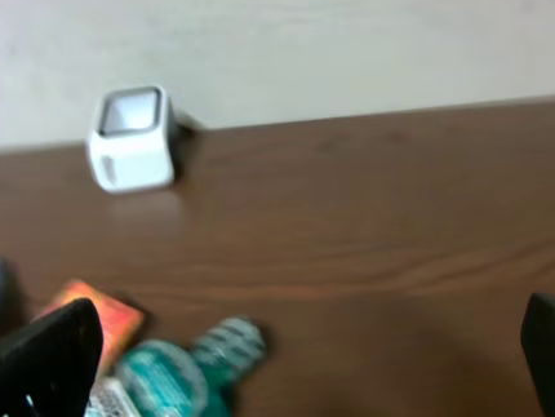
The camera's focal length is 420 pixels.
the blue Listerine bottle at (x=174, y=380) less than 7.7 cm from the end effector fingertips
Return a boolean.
False
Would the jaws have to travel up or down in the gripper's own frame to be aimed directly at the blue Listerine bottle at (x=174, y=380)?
Down
